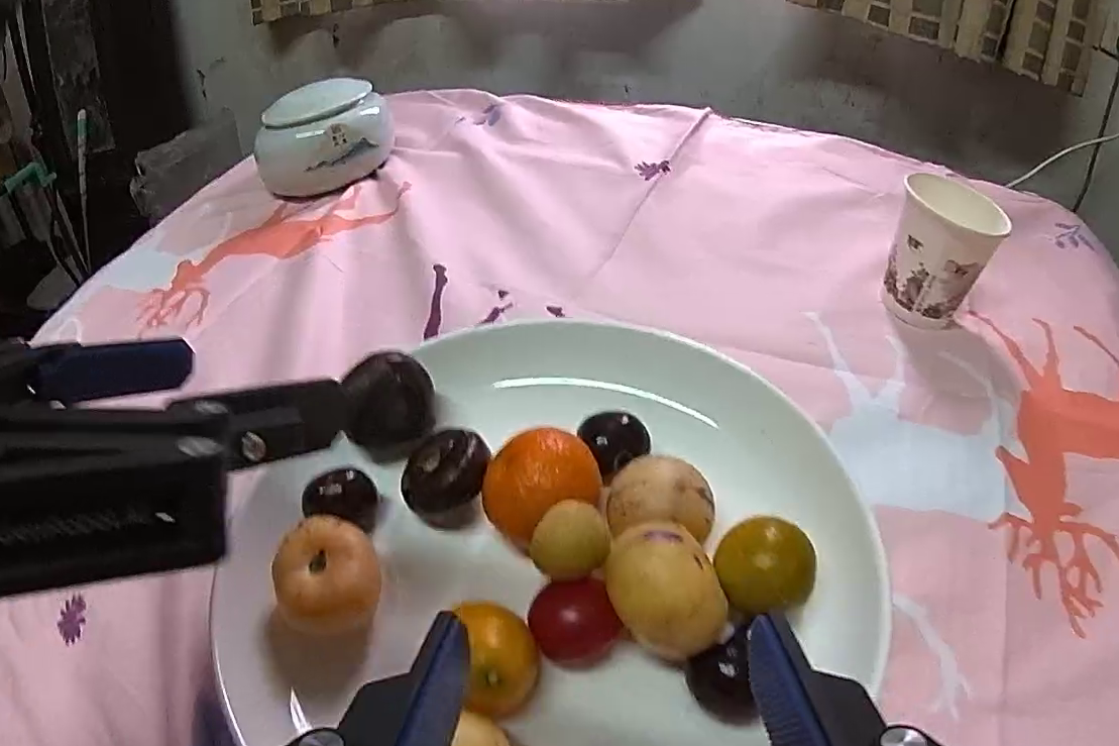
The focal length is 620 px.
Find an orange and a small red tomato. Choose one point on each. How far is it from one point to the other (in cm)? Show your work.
Orange: at (546, 466), depth ≈ 22.3 cm
Small red tomato: at (573, 621), depth ≈ 20.2 cm
Offset across the image ≈ 5.2 cm
Depth offset = 22.3 − 20.2 = 2.1 cm
Total distance = √(offset across the image² + depth offset²) = √(5.2² + 2.1²) = 5.6 cm
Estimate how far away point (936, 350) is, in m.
0.33
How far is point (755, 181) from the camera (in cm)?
46.3
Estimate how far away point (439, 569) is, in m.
0.24
